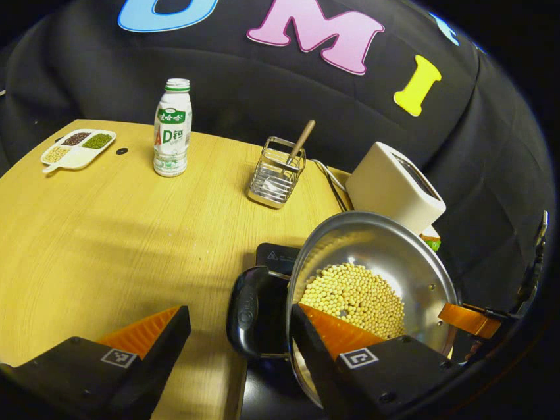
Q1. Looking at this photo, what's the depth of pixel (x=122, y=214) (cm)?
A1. 25.6 cm, roughly.

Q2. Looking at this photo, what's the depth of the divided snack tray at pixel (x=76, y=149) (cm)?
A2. 27.3 cm, roughly.

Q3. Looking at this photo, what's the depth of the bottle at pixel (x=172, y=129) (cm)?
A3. 27.6 cm, roughly.

